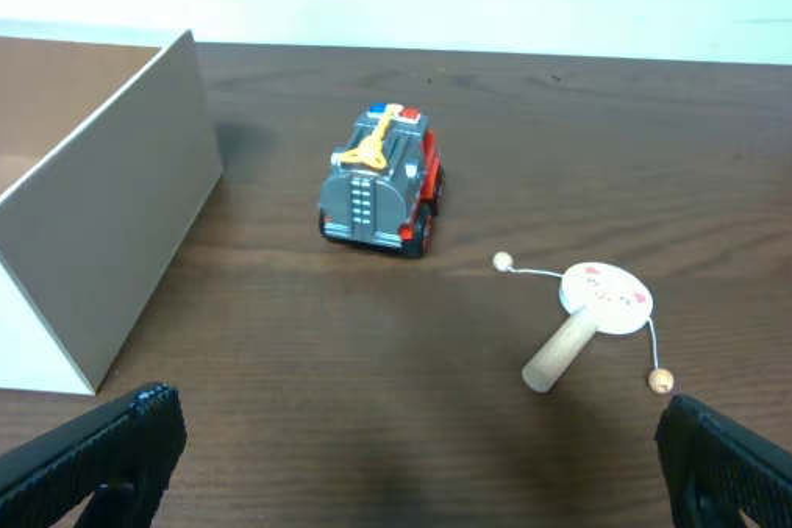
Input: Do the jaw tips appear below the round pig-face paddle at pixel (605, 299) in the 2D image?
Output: Yes
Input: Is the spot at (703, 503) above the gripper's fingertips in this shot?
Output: No
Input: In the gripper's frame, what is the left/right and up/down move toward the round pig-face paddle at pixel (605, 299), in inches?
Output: Right: 4.0 inches / down: 2.7 inches
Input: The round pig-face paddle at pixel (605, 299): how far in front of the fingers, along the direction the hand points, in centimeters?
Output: 16.4 centimeters
